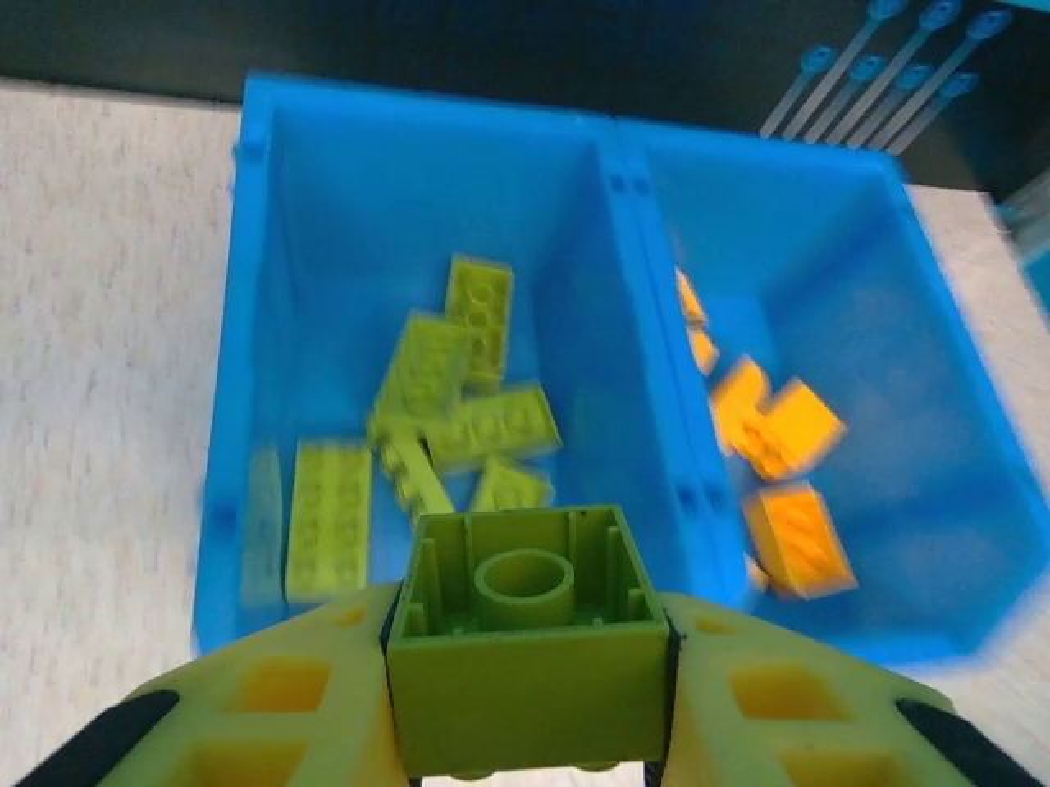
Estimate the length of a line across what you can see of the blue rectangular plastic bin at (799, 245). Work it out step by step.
Physical span ~ 24.8 cm
Edge pixels: (741, 137), (938, 658)
Span in pixels = sqrt((938 - 741)**2 + (658 - 137)**2) = 557 px
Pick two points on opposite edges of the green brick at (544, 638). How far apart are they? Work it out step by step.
Physical span ~ 3.1 cm
Edge pixels: (388, 648), (668, 631)
Span in pixels = sqrt((668 - 388)**2 + (648 - 631)**2) = 281 px
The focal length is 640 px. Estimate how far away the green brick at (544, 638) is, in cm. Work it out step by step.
Distance = focal length * physical span / span in pixels = 640 * 3.1 / 281 = 7.1 cm
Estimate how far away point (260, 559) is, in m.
0.202
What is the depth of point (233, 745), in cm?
5.6
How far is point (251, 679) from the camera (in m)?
0.065
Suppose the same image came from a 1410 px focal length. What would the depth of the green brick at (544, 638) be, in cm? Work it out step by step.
Distance = focal length * physical span / span in pixels = 1410 * 3.1 / 281 = 15.6 cm
